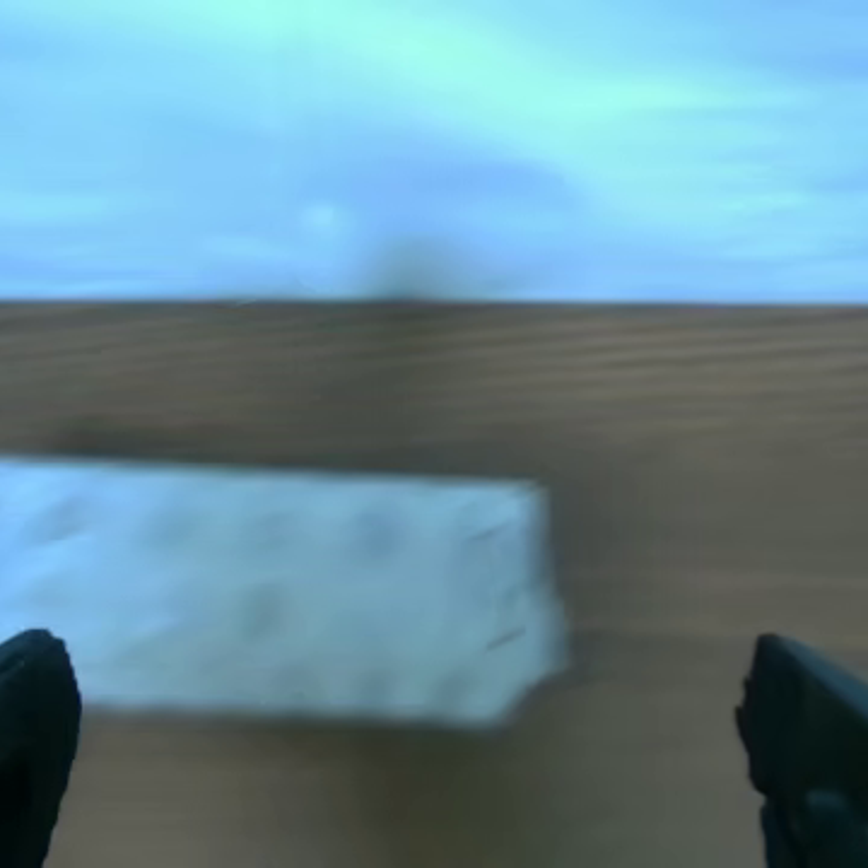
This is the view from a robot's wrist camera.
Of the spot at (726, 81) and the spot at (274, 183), the spot at (274, 183) is lower.
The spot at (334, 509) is 0.090 metres above the table.
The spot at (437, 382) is 0.000 metres above the table.
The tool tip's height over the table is 0.200 metres.
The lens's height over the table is 0.299 metres.
